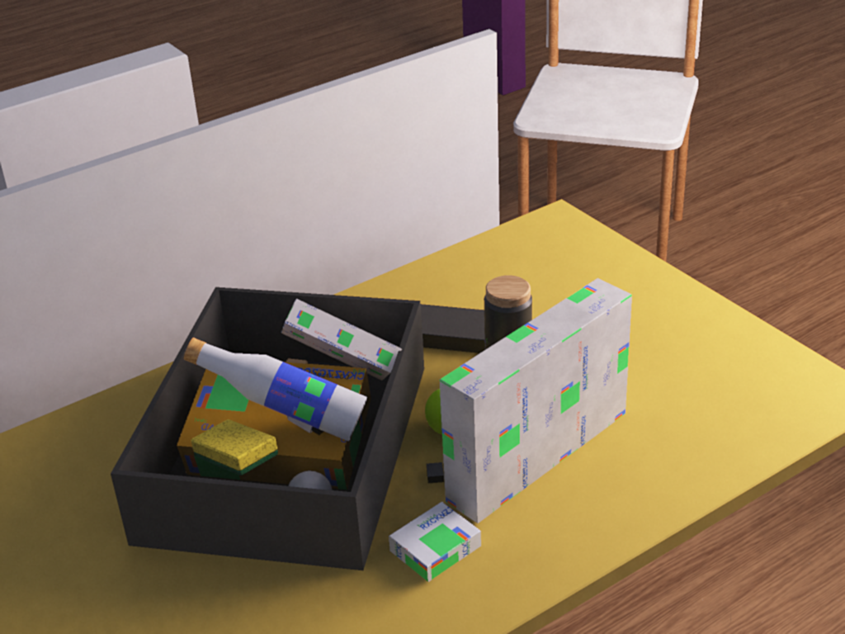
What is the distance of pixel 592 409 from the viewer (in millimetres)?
1699

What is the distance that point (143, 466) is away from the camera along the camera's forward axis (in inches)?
63.75

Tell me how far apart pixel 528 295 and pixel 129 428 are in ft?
1.91

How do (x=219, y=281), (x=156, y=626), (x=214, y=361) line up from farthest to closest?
(x=219, y=281) > (x=214, y=361) > (x=156, y=626)

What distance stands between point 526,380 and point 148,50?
190.4cm

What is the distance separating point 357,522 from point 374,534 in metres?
0.10

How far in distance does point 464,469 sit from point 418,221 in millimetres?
853

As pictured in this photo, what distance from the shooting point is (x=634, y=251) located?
6.896ft

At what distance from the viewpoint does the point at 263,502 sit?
151.7 centimetres

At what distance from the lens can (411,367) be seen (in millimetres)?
1770

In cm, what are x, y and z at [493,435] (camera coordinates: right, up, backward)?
(8.5, -14.2, -155.4)

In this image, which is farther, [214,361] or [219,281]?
[219,281]

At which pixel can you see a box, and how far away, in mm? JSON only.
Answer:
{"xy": [340, 339], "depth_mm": 1700}

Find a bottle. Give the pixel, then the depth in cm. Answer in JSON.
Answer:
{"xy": [283, 388], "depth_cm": 160.1}

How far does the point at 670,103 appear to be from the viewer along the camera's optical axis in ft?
11.29

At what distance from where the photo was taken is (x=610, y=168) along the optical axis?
4.11 m

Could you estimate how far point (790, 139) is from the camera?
421.0cm

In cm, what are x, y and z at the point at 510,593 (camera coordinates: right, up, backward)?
(10.3, -32.4, -151.2)
